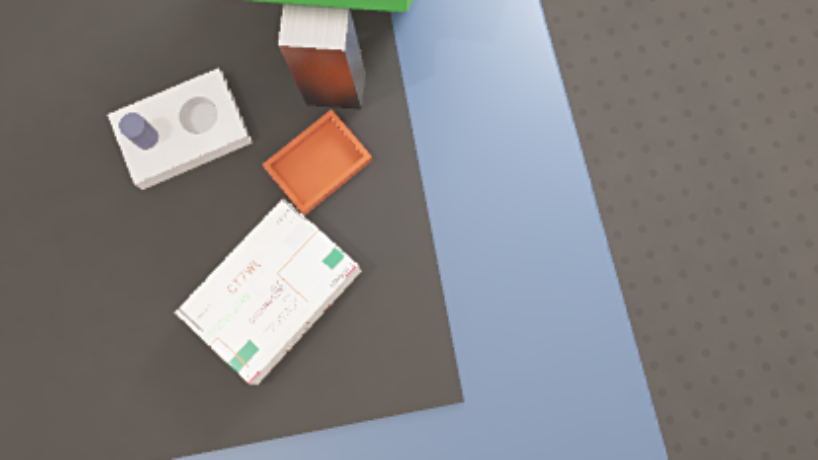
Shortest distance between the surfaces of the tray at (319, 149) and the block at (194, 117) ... 23 millimeters
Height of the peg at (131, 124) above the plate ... 37 millimeters
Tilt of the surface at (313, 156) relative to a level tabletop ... 0°
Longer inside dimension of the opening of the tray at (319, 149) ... 60 millimeters
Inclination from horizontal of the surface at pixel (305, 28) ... 0°
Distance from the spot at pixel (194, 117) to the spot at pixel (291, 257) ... 146 millimeters
